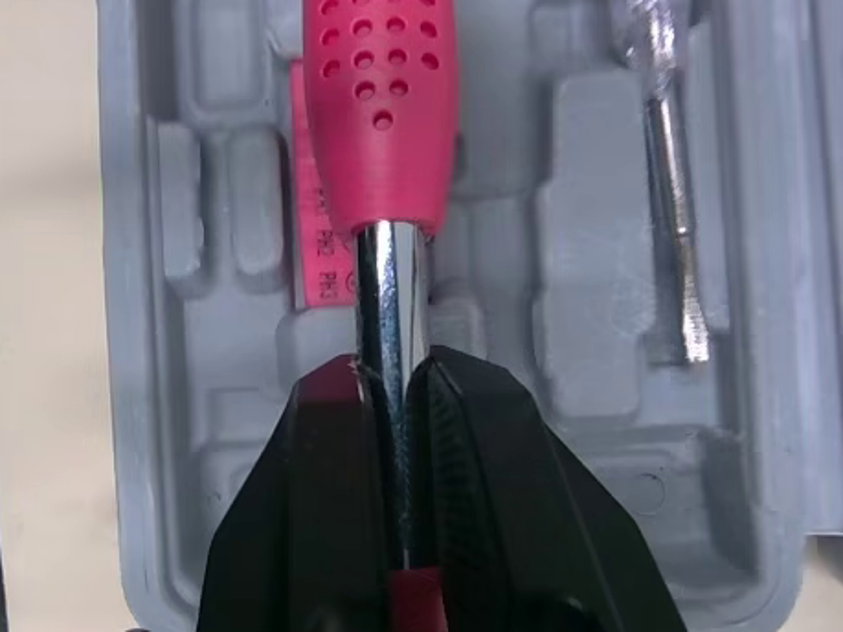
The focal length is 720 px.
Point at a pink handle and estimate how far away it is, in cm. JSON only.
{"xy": [381, 37], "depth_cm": 10.0}
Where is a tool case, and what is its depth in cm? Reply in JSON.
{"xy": [741, 456], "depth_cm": 13.3}
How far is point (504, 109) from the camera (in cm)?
14.5
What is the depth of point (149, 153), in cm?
13.5
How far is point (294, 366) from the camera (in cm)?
14.2
